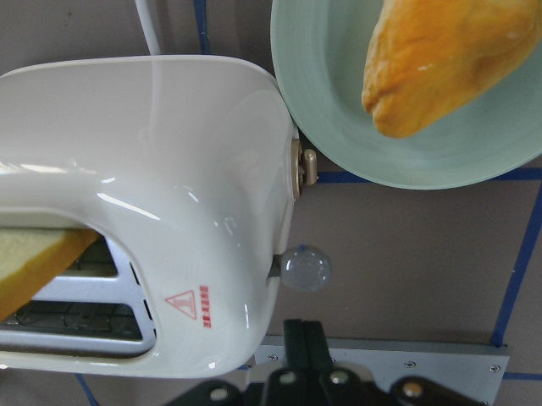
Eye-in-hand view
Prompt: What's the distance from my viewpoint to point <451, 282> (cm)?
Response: 34.2 centimetres

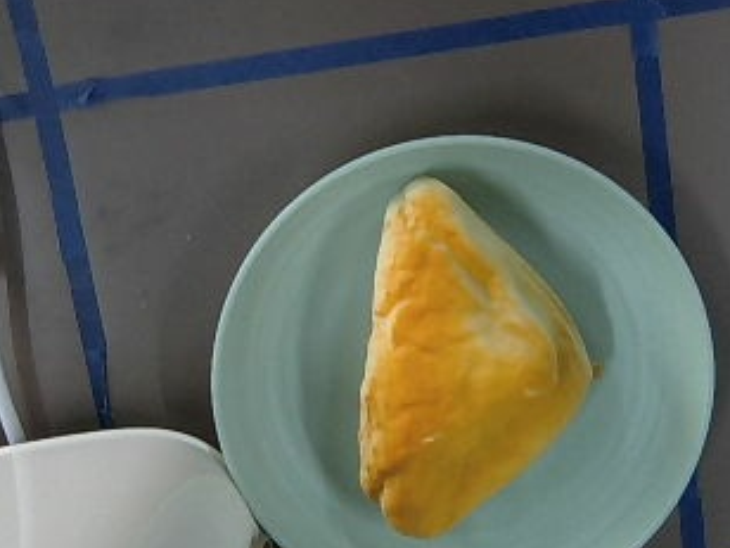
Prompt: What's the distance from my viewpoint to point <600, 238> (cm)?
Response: 43.5 centimetres

